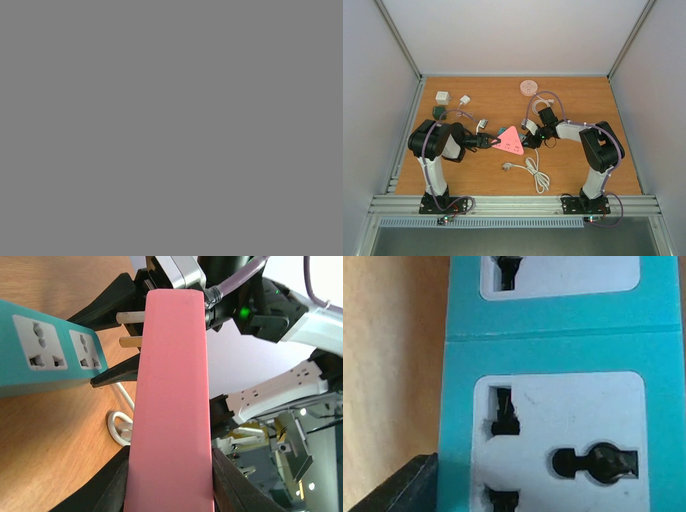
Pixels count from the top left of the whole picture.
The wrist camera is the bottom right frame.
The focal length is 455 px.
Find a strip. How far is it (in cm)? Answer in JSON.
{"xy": [563, 311], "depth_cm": 8.9}
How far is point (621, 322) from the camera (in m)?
0.086
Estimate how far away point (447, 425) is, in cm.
8.9
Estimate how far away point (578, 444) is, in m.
0.082
